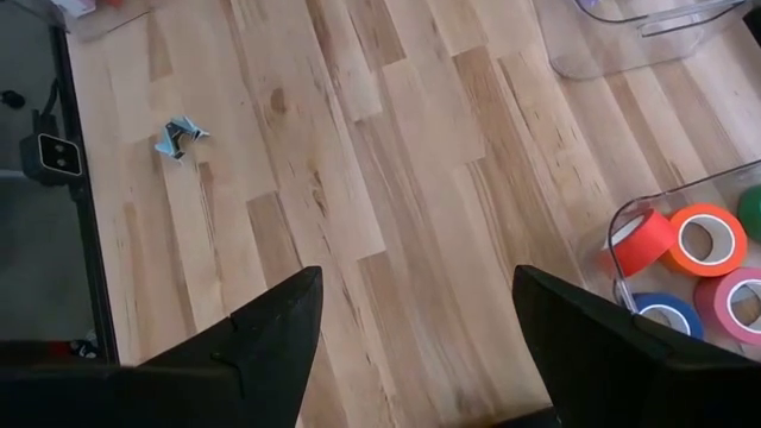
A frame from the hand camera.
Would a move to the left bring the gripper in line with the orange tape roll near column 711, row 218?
No
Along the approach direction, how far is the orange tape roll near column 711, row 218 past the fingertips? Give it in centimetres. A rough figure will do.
21
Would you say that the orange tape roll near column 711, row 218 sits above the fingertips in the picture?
Yes
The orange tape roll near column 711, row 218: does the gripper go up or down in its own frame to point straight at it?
down
